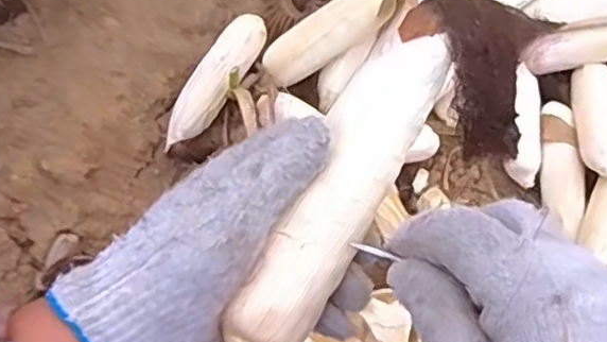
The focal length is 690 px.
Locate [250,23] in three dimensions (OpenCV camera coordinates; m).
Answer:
(-0.069, -0.193, 0.892)

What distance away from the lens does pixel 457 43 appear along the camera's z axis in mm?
364

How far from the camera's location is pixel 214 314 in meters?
0.331

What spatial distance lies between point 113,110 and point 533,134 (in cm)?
53.1

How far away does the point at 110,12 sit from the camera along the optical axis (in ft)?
2.959

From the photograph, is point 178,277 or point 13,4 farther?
point 13,4

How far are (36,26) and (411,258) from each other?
0.740 metres

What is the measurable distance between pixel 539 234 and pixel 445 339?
0.061m

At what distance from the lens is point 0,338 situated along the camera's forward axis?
0.305 m

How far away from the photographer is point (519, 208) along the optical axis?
0.315 m

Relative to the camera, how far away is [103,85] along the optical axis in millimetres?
879

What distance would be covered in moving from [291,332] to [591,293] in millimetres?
135

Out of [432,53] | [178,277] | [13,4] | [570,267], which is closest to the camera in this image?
[570,267]

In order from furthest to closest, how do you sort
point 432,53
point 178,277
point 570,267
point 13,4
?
point 13,4
point 432,53
point 178,277
point 570,267

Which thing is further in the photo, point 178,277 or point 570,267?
point 178,277

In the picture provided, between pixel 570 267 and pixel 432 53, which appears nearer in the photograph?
pixel 570 267

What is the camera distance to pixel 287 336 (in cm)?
33.1

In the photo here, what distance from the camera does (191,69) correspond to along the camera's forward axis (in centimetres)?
90.6

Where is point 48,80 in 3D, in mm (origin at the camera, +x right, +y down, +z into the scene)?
(-322, -116, 869)

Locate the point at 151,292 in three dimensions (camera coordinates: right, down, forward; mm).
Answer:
(-68, 53, 313)

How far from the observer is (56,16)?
0.893m

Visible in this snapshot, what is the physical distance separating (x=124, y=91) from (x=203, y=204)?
0.608 m

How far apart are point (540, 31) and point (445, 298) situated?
661 millimetres
